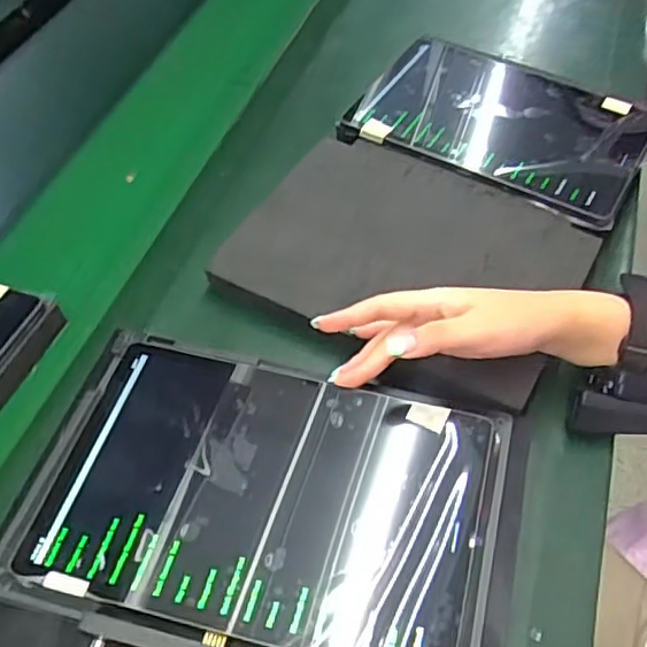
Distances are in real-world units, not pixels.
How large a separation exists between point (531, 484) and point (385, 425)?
11.0cm

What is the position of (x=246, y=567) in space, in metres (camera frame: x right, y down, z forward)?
(-0.044, 0.139, 0.388)

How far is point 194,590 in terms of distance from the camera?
1.247 ft

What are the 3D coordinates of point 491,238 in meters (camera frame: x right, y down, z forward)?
(0.140, -0.071, 0.568)

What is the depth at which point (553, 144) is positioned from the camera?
627mm

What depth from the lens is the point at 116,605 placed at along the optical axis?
379 mm

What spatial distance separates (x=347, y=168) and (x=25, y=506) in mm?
379

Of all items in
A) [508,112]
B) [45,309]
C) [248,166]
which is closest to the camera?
[45,309]

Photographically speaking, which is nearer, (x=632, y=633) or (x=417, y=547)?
(x=417, y=547)

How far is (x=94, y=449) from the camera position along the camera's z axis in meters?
0.434

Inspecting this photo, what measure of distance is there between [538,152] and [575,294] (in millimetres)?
216

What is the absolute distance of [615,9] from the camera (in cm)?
88.0

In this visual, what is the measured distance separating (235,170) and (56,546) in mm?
427

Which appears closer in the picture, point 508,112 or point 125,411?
point 125,411

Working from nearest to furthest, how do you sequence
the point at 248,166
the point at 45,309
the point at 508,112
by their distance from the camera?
the point at 45,309 → the point at 508,112 → the point at 248,166

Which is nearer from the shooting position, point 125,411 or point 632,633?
point 125,411

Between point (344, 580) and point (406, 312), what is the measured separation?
0.170 m

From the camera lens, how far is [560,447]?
18.38 inches

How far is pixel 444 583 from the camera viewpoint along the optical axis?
37.5 cm

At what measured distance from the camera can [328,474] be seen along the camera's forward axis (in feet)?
1.383

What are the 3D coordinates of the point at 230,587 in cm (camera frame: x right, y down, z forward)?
(-5.2, 14.8, 38.1)

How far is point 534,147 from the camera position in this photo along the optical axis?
0.626 meters

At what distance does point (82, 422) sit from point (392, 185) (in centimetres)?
32.7
